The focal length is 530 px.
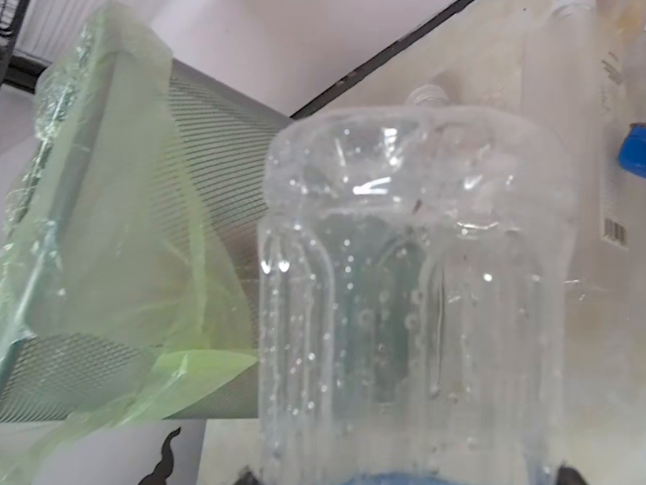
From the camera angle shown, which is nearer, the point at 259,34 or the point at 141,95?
the point at 141,95

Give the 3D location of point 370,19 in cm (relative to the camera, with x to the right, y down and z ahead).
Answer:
(5.8, -24.6, 60.0)

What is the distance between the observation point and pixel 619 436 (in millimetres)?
288

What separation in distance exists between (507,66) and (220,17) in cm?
36.6

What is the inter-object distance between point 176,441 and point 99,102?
2.051ft

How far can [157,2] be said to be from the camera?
2.083 ft

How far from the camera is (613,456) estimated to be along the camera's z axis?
0.289 metres

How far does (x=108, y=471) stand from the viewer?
76.1 cm

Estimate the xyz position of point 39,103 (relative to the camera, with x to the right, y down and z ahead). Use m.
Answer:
(-0.225, -0.108, 0.465)

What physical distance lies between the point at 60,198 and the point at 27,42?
0.579 meters

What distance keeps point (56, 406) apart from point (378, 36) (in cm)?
49.1

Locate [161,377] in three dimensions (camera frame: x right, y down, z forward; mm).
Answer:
(-86, 68, 319)

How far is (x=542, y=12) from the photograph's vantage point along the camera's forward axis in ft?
1.332

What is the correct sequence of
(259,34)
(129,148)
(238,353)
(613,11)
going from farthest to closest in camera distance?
(259,34) > (613,11) > (238,353) > (129,148)

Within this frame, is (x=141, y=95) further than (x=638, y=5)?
No

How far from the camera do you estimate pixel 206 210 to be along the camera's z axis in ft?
1.022

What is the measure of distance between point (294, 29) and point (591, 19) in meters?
0.399

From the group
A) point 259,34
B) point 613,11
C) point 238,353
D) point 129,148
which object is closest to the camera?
point 129,148

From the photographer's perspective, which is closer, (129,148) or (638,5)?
(129,148)

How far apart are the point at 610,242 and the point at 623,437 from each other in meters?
0.105

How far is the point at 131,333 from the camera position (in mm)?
290

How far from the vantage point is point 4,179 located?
751 mm

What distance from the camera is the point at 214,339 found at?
31.9 cm
